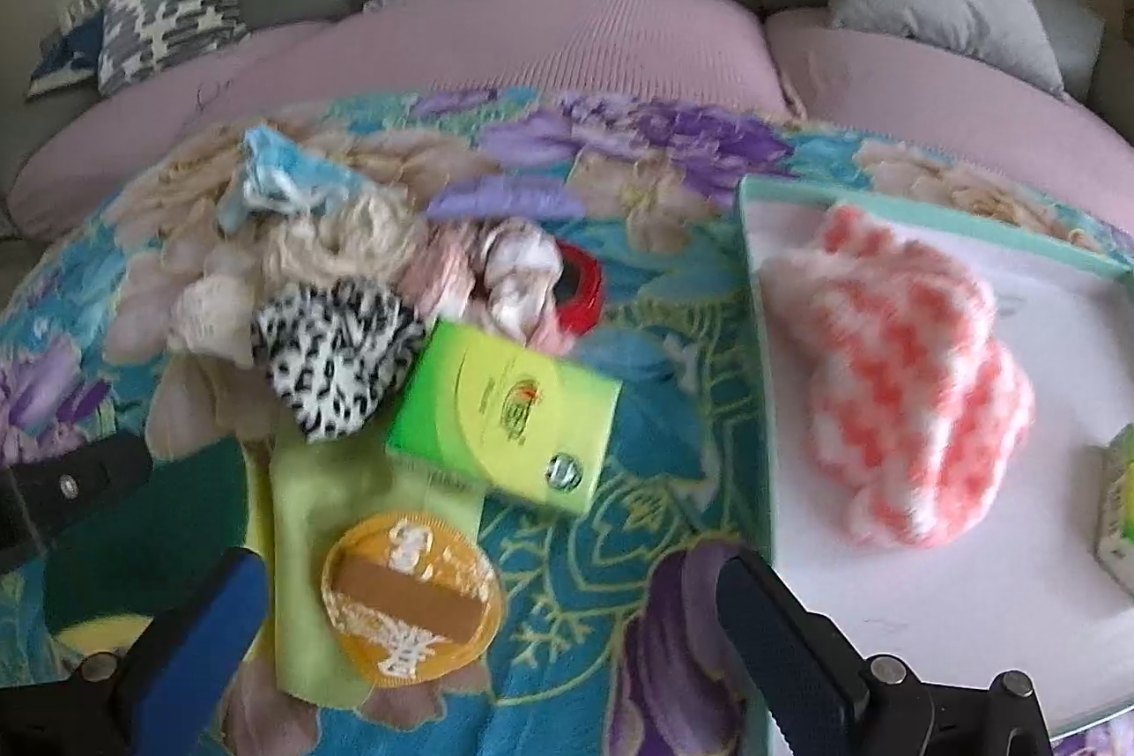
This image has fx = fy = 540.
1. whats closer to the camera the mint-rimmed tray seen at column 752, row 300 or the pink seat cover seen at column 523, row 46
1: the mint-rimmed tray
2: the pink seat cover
1
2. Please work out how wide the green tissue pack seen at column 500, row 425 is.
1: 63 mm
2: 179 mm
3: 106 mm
1
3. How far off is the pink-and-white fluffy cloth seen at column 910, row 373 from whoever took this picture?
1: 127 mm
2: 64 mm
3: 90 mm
1
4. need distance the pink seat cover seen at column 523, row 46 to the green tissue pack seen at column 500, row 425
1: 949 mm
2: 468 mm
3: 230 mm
2
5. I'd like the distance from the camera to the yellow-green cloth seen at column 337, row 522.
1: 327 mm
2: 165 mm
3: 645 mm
2
